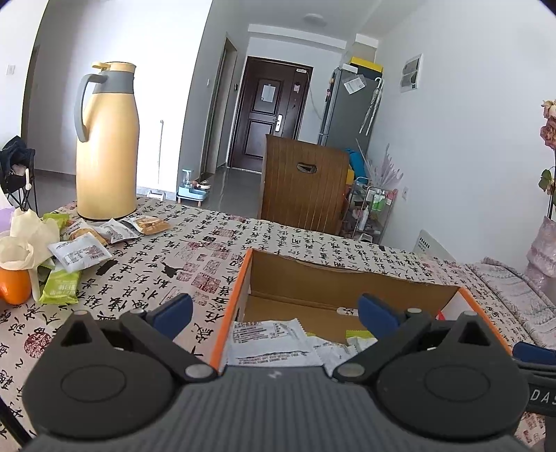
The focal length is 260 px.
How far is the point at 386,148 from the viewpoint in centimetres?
220.3

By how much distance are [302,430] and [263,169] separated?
1.018m

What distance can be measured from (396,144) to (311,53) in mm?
2930

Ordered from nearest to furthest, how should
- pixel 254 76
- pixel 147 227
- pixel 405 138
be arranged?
pixel 147 227
pixel 405 138
pixel 254 76

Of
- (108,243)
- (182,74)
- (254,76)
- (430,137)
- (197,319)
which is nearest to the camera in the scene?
(197,319)

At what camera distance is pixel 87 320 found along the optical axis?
0.235 feet

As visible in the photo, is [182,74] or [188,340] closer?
[188,340]

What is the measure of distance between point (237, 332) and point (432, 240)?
1.405 m

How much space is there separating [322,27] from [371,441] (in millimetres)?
4361

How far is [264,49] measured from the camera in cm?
372.0

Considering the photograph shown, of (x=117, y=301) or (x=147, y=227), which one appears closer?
(x=117, y=301)

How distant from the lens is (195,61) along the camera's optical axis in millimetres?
2044

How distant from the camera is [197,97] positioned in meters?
2.450

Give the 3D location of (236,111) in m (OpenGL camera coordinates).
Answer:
(-0.697, 2.125, -4.221)

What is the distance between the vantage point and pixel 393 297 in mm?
328

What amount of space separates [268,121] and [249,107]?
16.82 inches

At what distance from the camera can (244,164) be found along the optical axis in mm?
4558

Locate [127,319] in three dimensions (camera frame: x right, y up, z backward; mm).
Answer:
(-55, -32, -81)

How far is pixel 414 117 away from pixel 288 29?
3075mm

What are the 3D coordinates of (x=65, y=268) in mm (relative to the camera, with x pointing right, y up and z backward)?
(-265, -47, -244)

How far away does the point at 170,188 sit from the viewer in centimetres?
257.1

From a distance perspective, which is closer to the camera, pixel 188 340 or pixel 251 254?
pixel 188 340

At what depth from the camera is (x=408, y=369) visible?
5.5 cm
